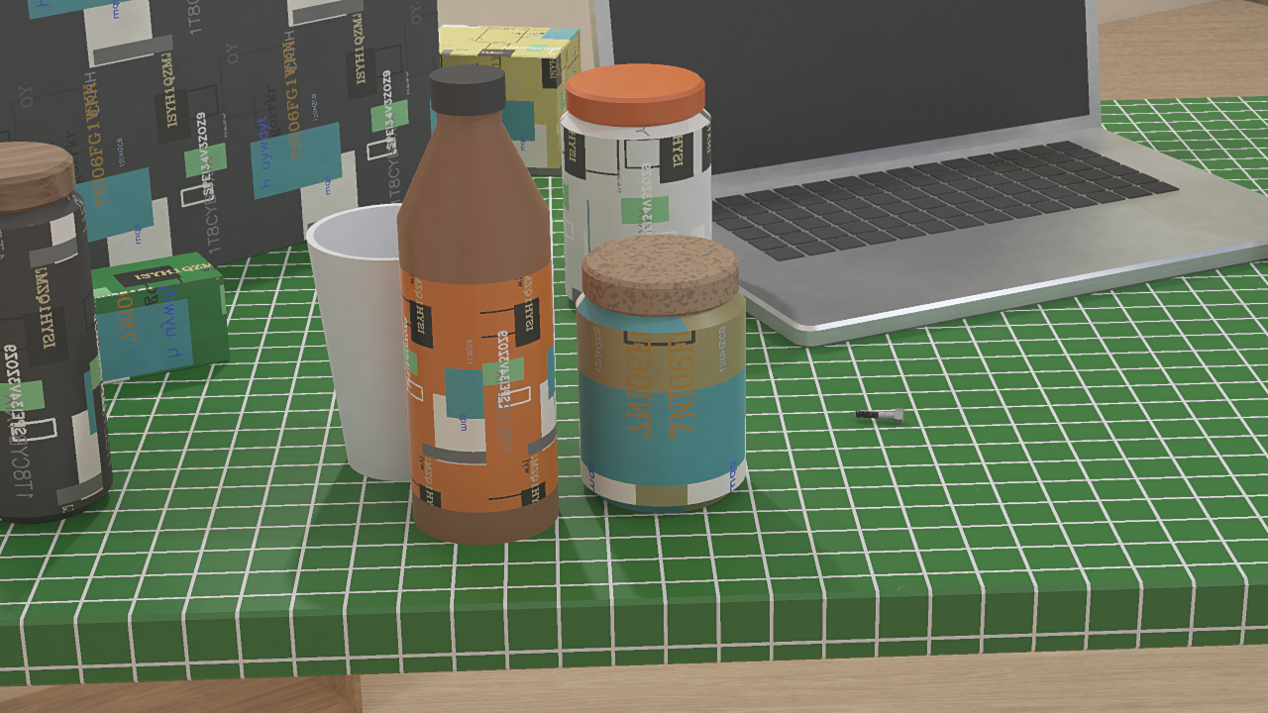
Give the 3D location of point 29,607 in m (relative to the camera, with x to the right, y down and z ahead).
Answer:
(-0.239, 0.099, 0.952)

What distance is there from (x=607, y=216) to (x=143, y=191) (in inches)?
10.17

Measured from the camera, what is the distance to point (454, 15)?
4.412 metres

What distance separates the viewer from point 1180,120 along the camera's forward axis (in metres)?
1.564

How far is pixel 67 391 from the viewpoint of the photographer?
1.004 metres

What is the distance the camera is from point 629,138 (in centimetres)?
119.7

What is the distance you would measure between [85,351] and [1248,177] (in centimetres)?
75.0

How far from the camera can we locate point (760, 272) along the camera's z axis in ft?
4.159

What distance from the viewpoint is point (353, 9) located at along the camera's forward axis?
1.342 metres

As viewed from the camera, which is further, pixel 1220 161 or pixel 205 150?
pixel 1220 161

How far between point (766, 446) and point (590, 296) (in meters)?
0.132

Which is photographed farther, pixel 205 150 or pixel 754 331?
pixel 205 150

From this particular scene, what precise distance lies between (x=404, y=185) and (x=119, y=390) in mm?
289

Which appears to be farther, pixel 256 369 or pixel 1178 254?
pixel 1178 254

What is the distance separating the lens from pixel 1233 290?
4.150 ft

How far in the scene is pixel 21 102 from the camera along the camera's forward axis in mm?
1220

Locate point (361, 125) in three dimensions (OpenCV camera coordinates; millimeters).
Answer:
(-155, -132, 1367)

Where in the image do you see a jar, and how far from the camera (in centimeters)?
[633,158], 120.0 centimeters
